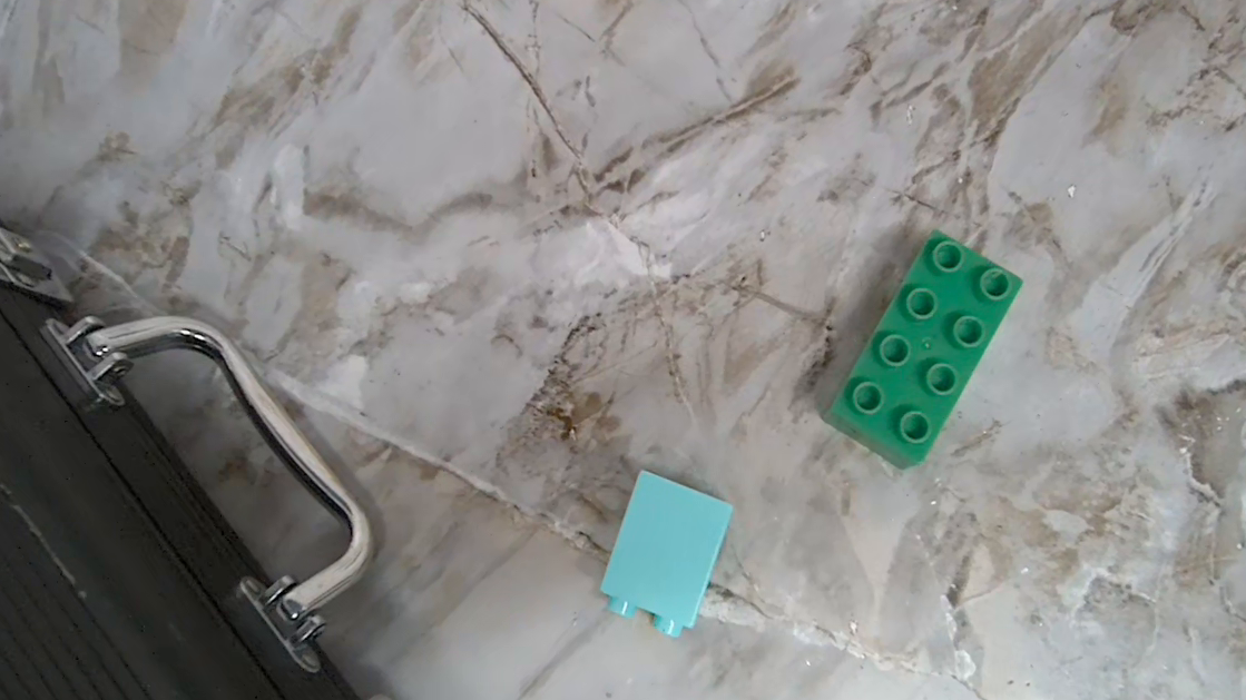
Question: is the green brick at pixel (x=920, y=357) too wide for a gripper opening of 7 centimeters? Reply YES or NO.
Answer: NO

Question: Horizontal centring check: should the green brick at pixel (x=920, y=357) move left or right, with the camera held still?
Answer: left

